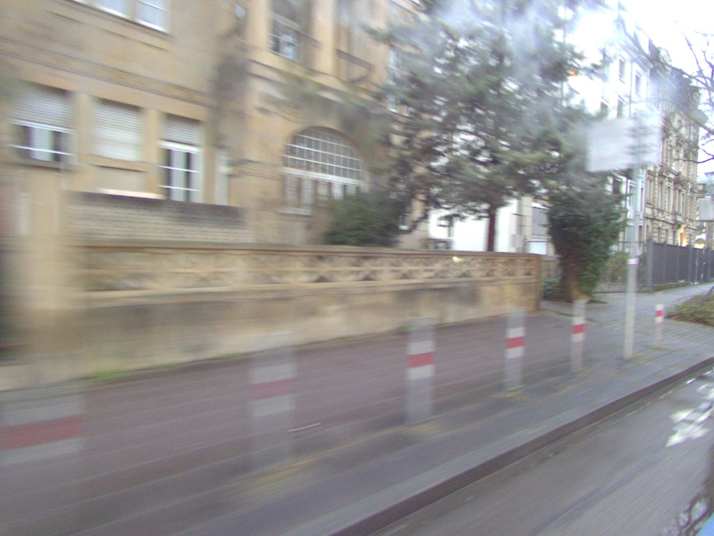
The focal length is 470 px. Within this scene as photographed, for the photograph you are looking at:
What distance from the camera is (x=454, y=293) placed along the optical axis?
912 centimetres

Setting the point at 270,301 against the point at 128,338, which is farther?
the point at 270,301

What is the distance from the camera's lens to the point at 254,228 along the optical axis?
8685 mm

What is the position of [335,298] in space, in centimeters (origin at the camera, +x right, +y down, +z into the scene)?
(-32, 44, 700)

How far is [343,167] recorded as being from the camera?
14.7 metres

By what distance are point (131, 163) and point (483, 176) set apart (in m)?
7.69

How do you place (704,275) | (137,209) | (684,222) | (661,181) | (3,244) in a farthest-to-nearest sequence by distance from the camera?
(684,222), (661,181), (704,275), (137,209), (3,244)

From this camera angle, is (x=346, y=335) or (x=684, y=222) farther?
(x=684, y=222)

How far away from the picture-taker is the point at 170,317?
5323 mm

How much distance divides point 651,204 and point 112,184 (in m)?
41.3

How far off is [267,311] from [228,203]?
460cm

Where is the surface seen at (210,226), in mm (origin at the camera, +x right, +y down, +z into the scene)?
(-3049, -820, 9829)

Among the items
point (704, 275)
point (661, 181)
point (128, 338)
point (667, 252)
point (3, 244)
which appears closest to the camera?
point (3, 244)

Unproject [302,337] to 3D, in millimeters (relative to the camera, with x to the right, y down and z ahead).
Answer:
(-761, 943, 6618)

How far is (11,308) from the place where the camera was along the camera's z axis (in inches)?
182

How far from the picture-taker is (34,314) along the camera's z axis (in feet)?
14.4

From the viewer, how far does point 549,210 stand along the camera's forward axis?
14.0 meters

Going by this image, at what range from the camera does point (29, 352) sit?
14.5 ft

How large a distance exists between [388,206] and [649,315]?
275 inches

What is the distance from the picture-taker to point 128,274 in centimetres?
506

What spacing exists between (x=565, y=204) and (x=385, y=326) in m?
8.74

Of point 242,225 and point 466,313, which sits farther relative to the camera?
point 242,225

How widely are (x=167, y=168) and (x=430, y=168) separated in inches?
262
